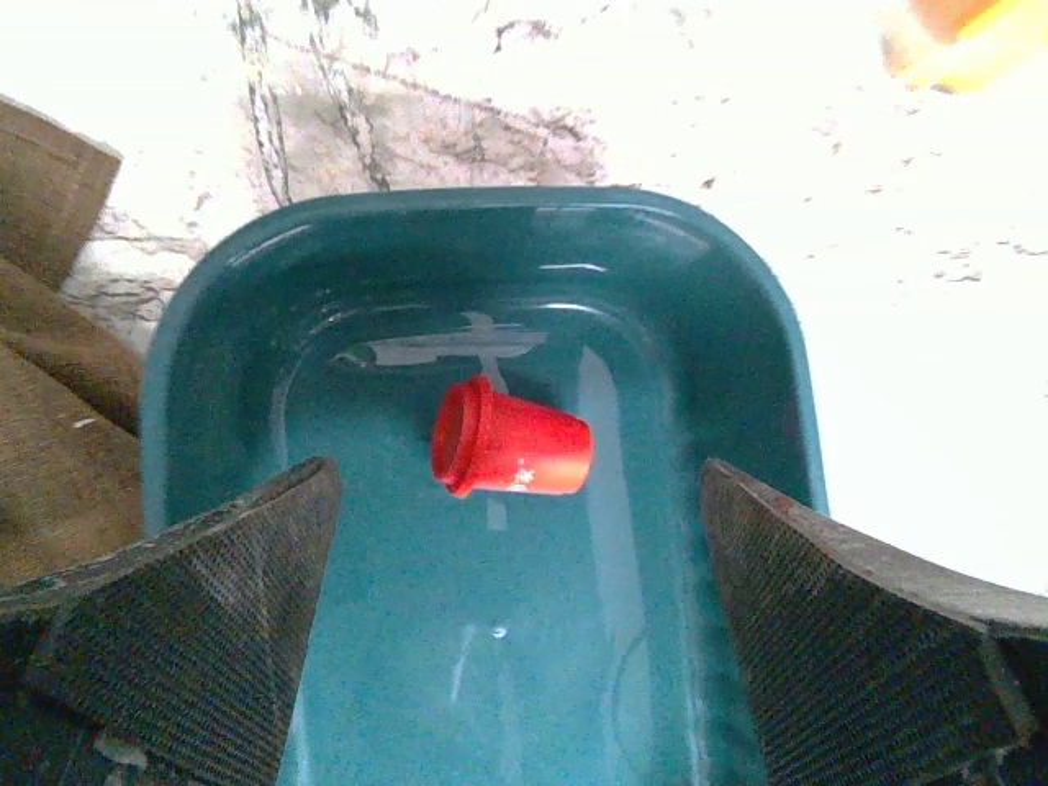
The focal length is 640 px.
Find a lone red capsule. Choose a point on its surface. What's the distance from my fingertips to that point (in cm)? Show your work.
Where the fingertips would meet: at (496, 472), depth ≈ 15.0 cm
Lone red capsule: at (511, 439), depth ≈ 18.4 cm
Forward = object depth - fingertip depth = 18.4 - 15.0 = 3.4 cm
Right of the fingertips ≈ 0.3 cm
Down from the fingertips ≈ -0.5 cm
Total distance = √(forward² + right² + down²) = √(3.4² + 0.3² + (-0.5)²) = 3.4 cm
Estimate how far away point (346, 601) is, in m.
0.202
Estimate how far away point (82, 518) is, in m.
0.171
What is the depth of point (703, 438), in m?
0.210
